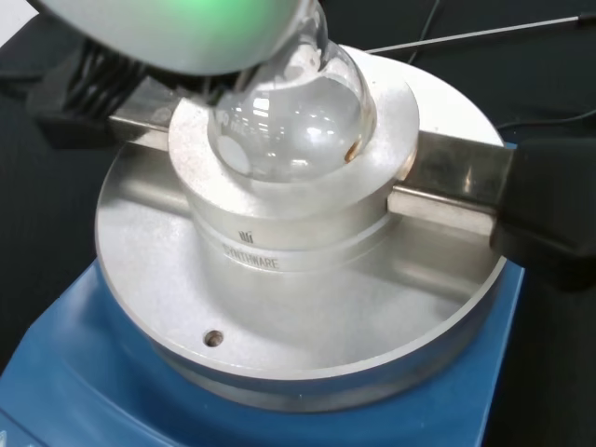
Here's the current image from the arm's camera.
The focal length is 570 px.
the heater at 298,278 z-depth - 170 millimeters
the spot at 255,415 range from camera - 181 millimeters
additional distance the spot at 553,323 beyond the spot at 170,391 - 61 millimeters
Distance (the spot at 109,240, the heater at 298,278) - 65 millimeters
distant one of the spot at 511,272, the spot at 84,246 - The spot at 84,246
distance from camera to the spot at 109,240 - 187 millimeters
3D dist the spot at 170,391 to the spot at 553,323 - 166 millimeters
